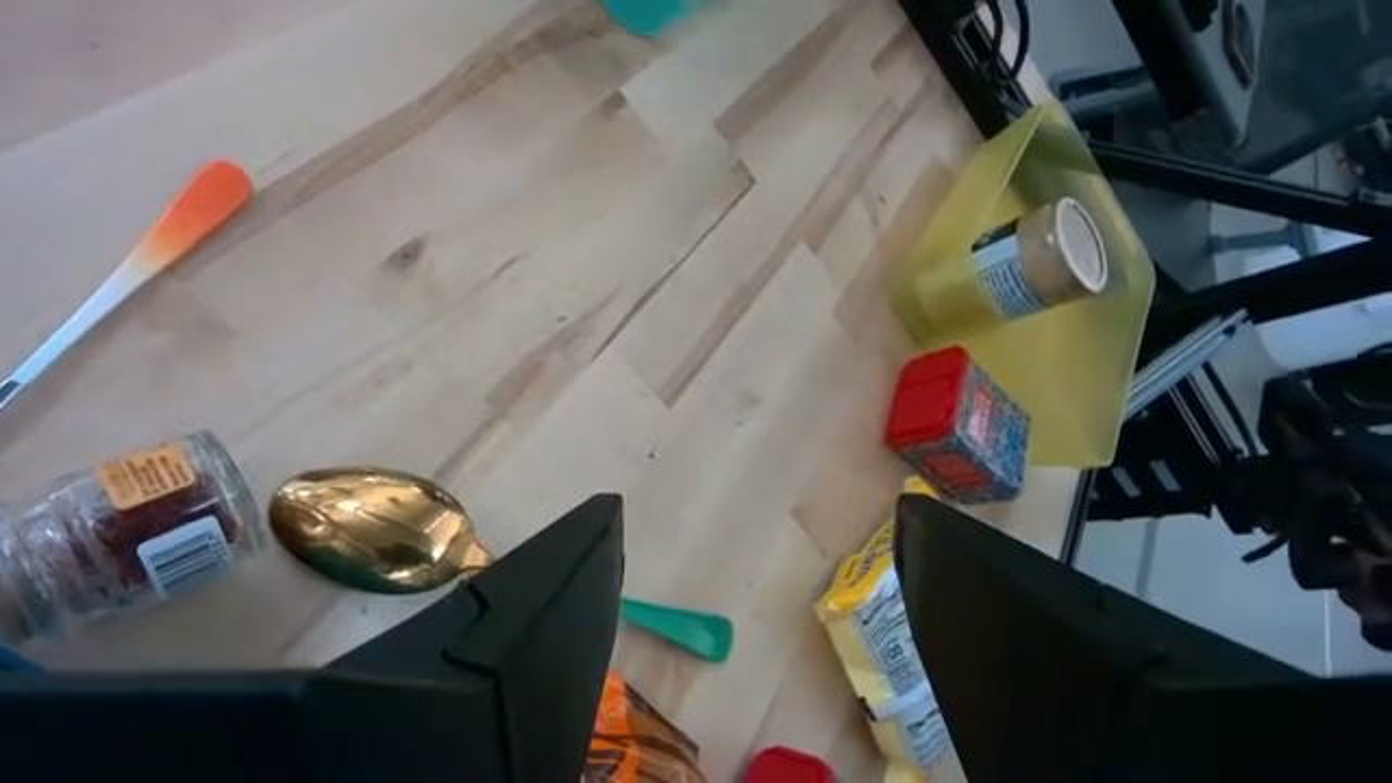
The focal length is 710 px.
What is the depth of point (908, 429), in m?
0.422
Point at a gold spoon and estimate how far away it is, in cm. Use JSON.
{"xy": [375, 529], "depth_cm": 23.7}
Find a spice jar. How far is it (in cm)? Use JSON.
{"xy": [120, 518], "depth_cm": 17.8}
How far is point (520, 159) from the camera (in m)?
0.322
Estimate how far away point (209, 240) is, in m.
0.239
